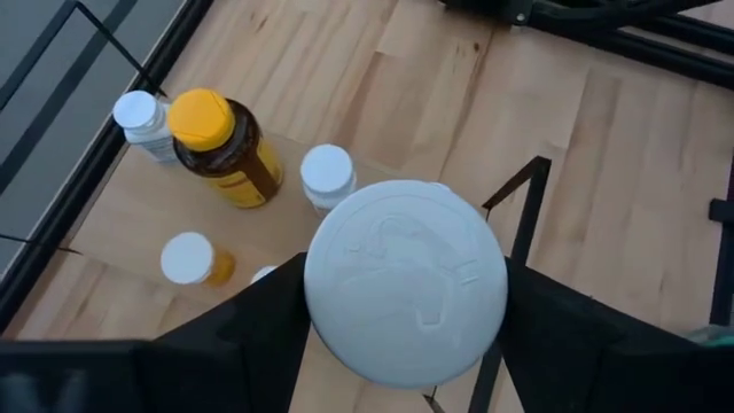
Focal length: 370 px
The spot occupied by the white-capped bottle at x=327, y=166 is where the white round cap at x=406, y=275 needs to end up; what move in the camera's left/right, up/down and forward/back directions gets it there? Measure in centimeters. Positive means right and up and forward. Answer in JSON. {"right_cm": -4.4, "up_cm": 5.1, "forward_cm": 22.2}
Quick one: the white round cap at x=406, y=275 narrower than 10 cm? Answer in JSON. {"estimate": true}
